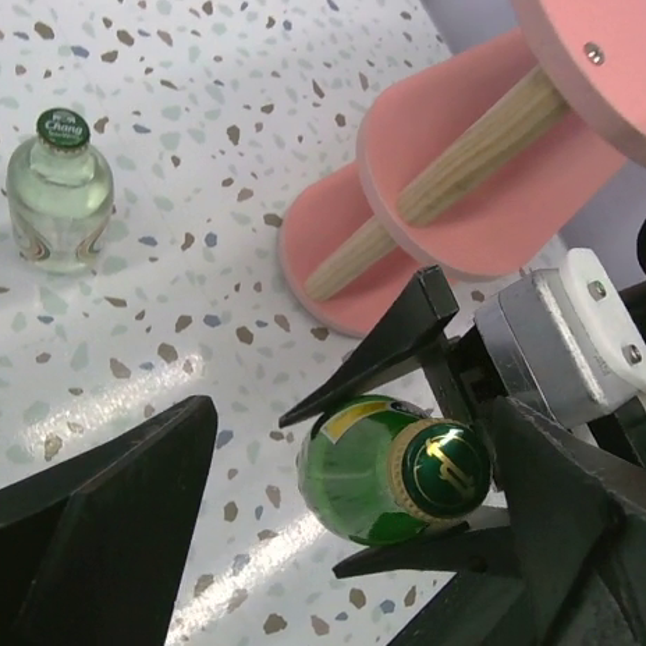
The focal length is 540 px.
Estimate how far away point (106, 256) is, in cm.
46.8
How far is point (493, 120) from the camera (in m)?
0.30
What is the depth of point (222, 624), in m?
0.42
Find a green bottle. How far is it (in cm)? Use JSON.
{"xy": [404, 482], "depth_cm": 16.3}
